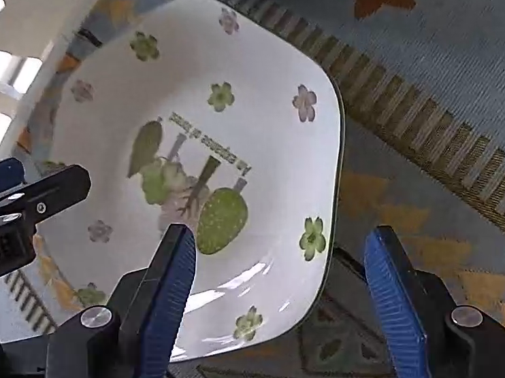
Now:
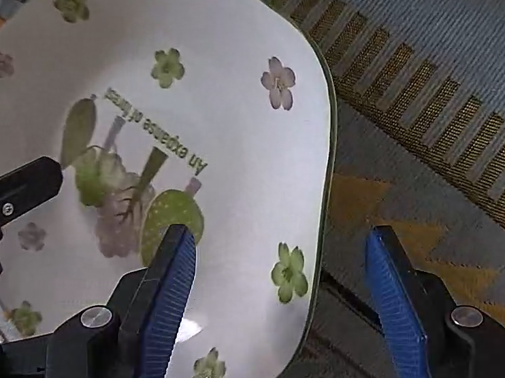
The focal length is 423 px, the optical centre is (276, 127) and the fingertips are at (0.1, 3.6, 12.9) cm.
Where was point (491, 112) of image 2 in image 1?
[461, 123]
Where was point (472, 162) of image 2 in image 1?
[449, 160]
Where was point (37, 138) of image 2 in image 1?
[110, 151]
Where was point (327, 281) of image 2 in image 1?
[340, 253]
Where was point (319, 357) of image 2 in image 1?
[335, 320]
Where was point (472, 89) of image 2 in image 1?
[447, 106]
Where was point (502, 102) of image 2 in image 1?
[470, 115]
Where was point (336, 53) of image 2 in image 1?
[347, 84]
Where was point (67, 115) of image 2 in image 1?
[137, 133]
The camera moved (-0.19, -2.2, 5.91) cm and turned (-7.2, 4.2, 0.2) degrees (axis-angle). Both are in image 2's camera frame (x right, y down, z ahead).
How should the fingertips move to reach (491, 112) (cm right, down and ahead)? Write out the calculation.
Same point in image 1: (461, 123)
Lens distortion: noticeable, but triangulation still works here
With the camera's turn undone = (461, 123) rotated by (7.2, -4.2, -0.2) degrees = (426, 70)
Shift in x = 426 − 491 = -65 px
Pixels from centre = 426 − 276 = 150 px
Depth = (focal length × move right − pixels from centre × move ahead) ÷ shift = (423 × (-0.19) − 150 × 5.91) ÷ (-65) = (-80.37 − 886.5) ÷ (-65) = -966.87 ÷ (-65) = 14.9 cm
Right of the camera ≈ 8.4 cm
Down from the camera ≈ -0.6 cm
From the fingertips = (right, down, depth) − fingertips = (8.4, -0.6, 14.9) − (0.1, 3.6, 12.9) = (8.3, -4.2, 2.0) cm
Would closing now pinch that exact spot? no
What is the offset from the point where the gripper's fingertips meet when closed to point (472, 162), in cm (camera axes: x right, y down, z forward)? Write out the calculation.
Same point in image 1: (449, 160)
Lens distortion: noticeable, but triangulation still works here
With the camera's turn undone = (449, 160) rotated by (7.2, -4.2, -0.2) degrees = (414, 106)
Shift in x = 414 − 472 = -58 px
Pixels from centre = 414 − 276 = 138 px
Depth = (focal length × move right − pixels from centre × move ahead) ÷ shift = (423 × (-0.19) − 138 × 5.91) ÷ (-58) = (-80.37 − 815.58) ÷ (-58) = -895.95 ÷ (-58) = 15.4 cm
Right of the camera ≈ 7.8 cm
Down from the camera ≈ 1.4 cm
From the fingertips = (right, down, depth) − fingertips = (7.8, 1.4, 15.4) − (0.1, 3.6, 12.9) = (7.7, -2.2, 2.5) cm
Would closing now pinch that exact spot? no
